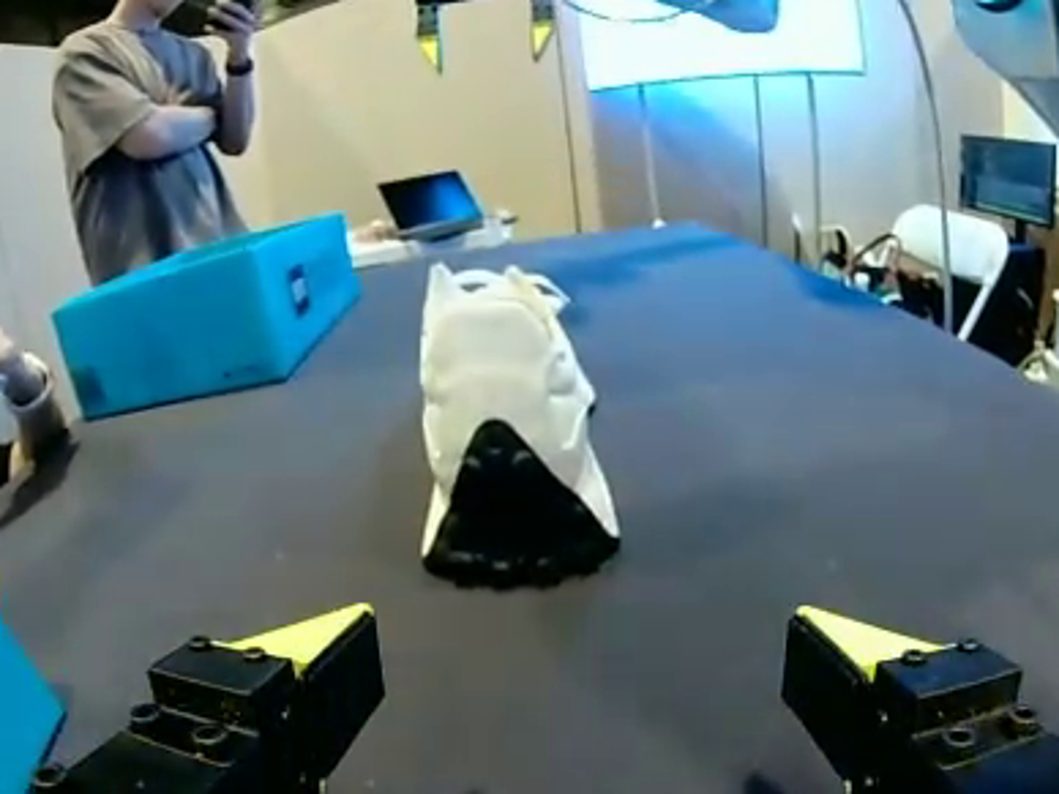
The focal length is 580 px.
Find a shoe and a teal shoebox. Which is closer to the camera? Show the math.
Shoe: pixel (522, 514), depth ≈ 23.3 cm
Teal shoebox: pixel (219, 317), depth ≈ 48.7 cm
Compare the depths: 23.3 < 48.7
Closer to the camera: shoe
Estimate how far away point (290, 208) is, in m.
2.48
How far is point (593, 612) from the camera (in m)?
0.23
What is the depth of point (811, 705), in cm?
9.1
